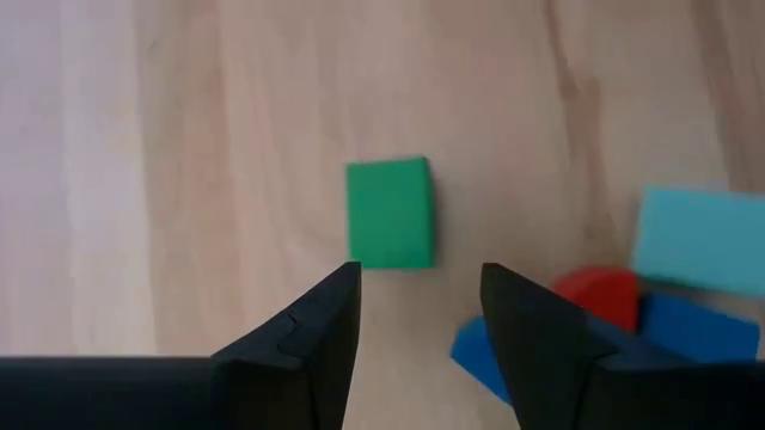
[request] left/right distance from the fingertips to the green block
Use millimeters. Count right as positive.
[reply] -9
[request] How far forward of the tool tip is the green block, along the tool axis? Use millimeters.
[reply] 29
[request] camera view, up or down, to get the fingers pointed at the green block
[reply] up
